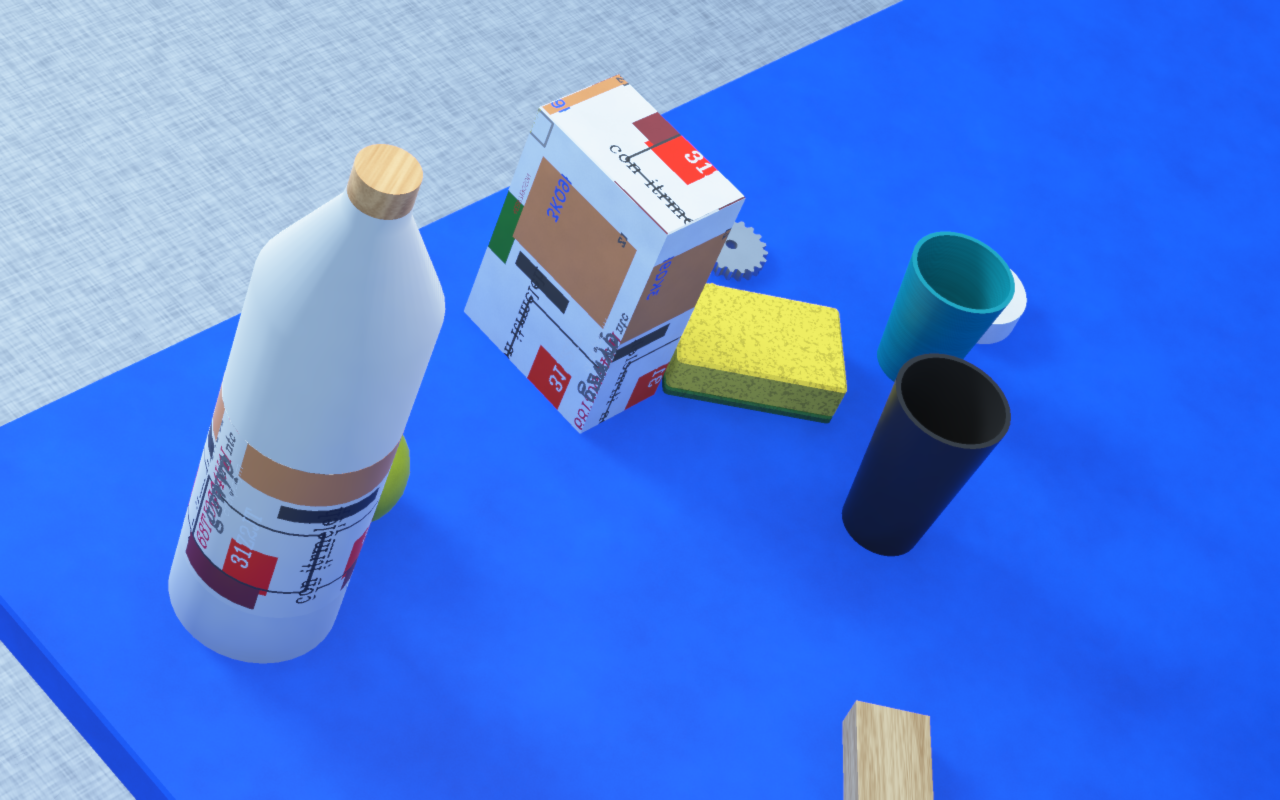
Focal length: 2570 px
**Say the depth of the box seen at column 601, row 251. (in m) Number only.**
1.38

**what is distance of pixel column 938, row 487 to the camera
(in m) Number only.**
1.41

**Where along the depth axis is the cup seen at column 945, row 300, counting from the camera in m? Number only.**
1.50

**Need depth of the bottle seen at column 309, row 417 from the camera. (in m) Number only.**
1.15

